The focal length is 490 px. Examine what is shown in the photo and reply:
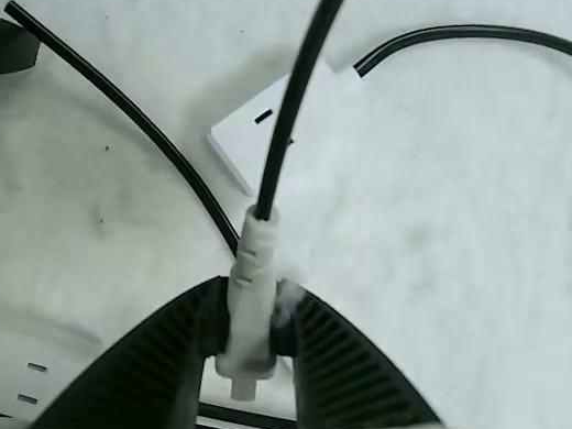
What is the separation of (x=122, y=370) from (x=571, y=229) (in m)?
0.17

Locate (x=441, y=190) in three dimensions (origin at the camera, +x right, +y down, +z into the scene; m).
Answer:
(0.060, -0.009, 0.192)

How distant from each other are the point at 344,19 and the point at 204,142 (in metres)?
0.07

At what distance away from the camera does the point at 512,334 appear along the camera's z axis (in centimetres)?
19.5

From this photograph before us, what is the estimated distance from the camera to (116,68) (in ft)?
0.61

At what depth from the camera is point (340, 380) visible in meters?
0.10

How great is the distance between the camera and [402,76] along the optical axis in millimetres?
190

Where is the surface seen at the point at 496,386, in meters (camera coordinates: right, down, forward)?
(0.083, 0.068, 0.195)

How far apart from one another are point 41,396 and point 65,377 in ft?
0.03

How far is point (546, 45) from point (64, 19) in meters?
0.18

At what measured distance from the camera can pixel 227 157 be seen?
0.17 m

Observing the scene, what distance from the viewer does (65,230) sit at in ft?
0.61

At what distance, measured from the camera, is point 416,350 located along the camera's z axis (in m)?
0.19

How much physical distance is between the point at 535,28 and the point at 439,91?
0.04m

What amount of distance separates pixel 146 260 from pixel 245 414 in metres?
0.07

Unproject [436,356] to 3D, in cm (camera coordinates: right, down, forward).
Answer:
(5.9, 5.6, 19.4)

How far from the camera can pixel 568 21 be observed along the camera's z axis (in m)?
0.19

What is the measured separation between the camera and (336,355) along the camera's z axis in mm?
105
